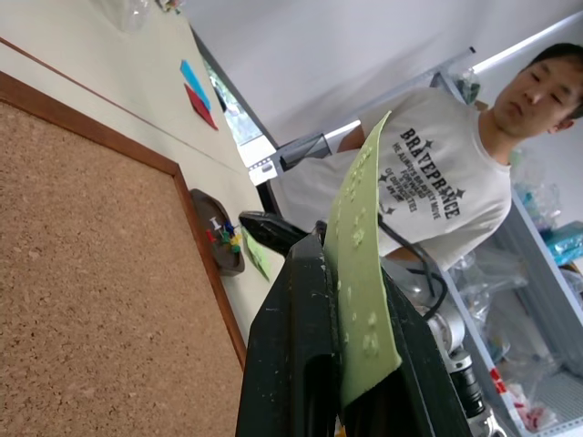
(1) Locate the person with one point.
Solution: (437, 181)
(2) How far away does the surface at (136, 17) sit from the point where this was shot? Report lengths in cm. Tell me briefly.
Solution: Maybe 40.5cm.
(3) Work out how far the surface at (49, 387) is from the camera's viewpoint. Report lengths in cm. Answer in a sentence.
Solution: The depth is 13.5cm.
